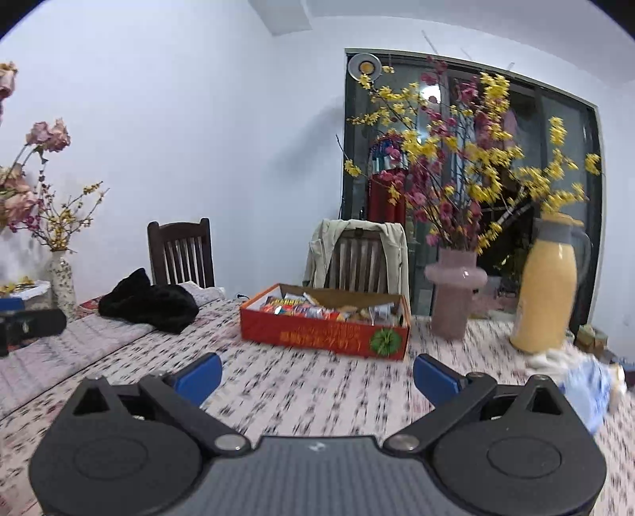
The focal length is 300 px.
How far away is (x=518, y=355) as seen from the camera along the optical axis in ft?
1.701

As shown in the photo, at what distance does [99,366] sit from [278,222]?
68.49 inches

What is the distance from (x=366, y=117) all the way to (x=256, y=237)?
60.65 inches

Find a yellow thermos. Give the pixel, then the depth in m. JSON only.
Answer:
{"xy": [546, 290], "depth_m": 0.485}

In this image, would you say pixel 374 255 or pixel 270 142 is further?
pixel 270 142

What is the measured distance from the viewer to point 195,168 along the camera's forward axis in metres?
1.237

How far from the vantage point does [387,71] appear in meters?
0.578

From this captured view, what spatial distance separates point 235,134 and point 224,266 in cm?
80.3

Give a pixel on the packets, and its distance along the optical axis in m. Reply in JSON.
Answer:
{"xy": [302, 308], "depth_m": 0.593}

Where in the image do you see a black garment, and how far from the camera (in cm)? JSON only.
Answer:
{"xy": [147, 302], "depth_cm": 61.3}

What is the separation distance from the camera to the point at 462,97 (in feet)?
1.588

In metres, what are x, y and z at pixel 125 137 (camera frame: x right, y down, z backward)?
(-0.682, -0.525, -0.778)

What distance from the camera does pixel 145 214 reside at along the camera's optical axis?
0.963 m

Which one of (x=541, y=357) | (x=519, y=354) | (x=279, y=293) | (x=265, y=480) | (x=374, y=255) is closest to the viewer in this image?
(x=265, y=480)

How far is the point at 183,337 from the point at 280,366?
23.2 cm

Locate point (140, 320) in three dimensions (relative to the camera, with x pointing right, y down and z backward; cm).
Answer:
(-40.6, 7.8, -58.2)

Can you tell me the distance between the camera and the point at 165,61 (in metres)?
0.840

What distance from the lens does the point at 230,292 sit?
5.654 feet

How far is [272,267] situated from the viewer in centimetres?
209.8
